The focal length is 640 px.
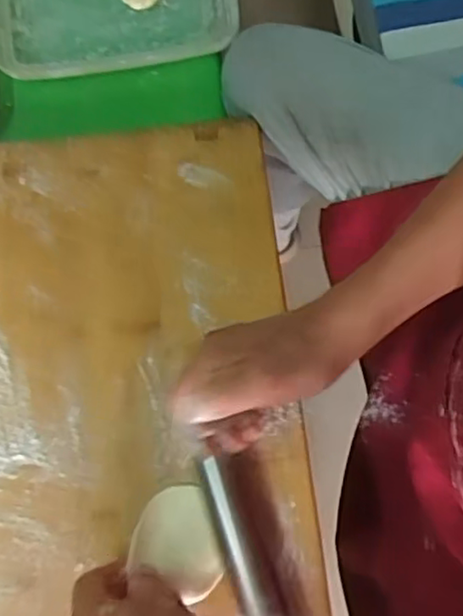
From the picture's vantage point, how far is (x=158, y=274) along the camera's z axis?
55.1 centimetres

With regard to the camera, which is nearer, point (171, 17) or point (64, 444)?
point (64, 444)

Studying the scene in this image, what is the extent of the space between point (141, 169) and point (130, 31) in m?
0.174

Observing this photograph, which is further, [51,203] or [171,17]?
[171,17]

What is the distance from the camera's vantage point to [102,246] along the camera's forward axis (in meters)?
0.561

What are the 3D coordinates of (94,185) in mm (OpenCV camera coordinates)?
(-122, -111, 575)

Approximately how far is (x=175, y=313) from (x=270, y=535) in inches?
7.37

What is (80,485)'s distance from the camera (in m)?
0.517

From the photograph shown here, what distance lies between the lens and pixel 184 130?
0.583 m

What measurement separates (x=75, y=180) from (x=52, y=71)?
0.436 feet

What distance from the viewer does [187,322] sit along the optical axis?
1.764ft

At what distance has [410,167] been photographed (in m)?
0.500

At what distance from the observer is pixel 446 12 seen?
0.606 meters

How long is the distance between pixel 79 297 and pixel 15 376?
0.079 metres

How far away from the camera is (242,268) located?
0.554 metres

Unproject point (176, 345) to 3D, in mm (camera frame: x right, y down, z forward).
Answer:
(-44, 29, 534)

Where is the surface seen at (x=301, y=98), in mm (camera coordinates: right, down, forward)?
(61, -184, 544)

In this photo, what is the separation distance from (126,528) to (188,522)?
48mm

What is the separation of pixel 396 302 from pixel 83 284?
275 millimetres

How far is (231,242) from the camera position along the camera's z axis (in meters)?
0.561

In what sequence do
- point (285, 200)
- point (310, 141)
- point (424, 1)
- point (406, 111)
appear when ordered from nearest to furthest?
point (406, 111) → point (310, 141) → point (424, 1) → point (285, 200)

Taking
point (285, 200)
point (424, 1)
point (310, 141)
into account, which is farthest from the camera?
point (285, 200)

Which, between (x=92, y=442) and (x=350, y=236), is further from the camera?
(x=350, y=236)
